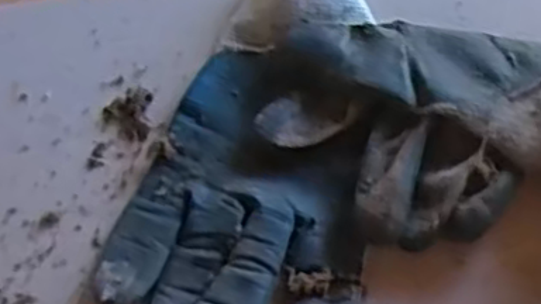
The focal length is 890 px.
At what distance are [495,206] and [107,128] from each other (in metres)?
0.18

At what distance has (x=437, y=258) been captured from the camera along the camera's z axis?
1.236ft

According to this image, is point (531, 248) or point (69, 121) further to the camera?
point (69, 121)

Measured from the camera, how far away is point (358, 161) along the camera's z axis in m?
0.39

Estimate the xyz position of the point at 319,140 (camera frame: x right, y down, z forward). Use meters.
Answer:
(0.021, -0.005, 0.391)

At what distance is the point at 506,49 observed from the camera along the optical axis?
0.40 meters

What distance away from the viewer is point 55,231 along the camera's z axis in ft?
1.30

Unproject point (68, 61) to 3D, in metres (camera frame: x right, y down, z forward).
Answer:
(-0.094, -0.043, 0.435)

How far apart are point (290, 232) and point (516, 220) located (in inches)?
3.86

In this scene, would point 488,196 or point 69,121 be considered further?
point 69,121

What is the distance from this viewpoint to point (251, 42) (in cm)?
42.2

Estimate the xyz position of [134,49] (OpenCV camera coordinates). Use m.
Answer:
(-0.064, -0.049, 0.439)

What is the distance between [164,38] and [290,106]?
0.266ft

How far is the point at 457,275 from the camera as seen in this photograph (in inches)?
14.80

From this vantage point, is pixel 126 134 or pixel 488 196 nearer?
pixel 488 196

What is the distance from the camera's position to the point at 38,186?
40.4cm

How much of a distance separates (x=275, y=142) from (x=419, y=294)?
9.0 cm

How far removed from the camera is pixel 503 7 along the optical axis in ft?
1.44

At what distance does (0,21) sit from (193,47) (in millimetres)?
92

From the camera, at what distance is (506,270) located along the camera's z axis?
0.37 m

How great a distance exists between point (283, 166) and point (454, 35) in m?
0.10
